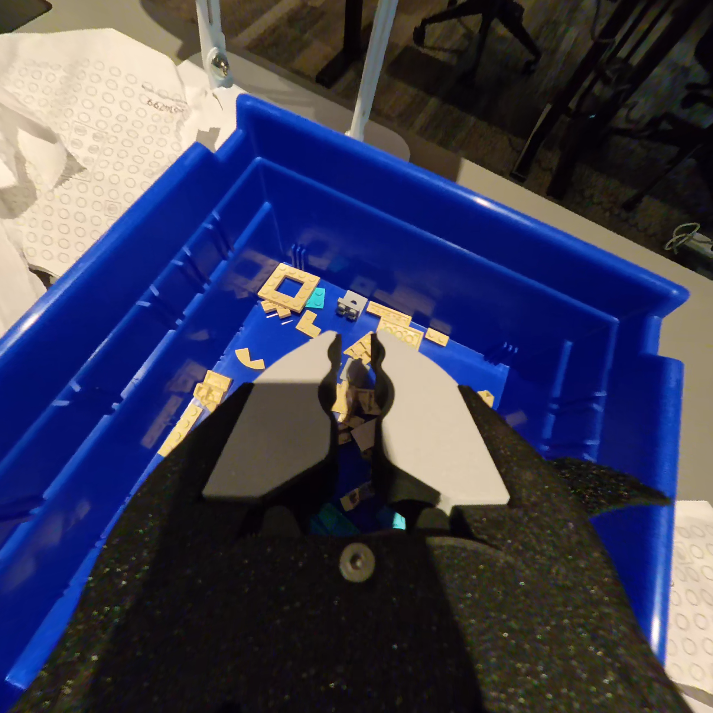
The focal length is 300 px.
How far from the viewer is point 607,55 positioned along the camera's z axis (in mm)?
1394

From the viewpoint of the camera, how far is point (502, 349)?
0.199 m

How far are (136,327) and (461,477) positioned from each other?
5.45 inches

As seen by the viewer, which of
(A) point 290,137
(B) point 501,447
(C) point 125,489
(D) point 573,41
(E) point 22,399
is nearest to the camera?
(B) point 501,447

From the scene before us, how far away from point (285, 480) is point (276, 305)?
15.9 cm

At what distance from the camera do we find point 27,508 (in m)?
0.117

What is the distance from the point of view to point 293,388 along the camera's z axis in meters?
0.092

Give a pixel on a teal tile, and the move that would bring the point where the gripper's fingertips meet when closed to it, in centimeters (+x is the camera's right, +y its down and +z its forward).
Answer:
(315, 299), offset (-2.9, -3.1, 7.0)

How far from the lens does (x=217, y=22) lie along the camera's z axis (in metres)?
0.237

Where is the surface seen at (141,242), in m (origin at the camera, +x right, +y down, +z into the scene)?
(-0.082, -0.044, 0.115)

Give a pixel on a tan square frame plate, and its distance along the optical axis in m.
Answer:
(289, 291), 0.216 m

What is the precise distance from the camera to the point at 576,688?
0.125 ft

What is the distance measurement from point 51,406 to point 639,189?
2071mm

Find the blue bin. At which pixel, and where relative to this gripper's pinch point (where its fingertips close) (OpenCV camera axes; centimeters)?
(424, 181), offset (3.0, -6.7, -1.3)

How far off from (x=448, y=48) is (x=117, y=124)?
85.24 inches

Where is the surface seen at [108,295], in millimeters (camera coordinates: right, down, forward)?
(-93, -23, 112)

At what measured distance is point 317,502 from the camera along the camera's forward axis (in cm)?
7.5

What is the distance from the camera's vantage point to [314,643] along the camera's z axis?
4.1cm

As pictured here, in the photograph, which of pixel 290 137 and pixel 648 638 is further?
pixel 290 137

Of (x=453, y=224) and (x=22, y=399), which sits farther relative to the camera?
(x=453, y=224)
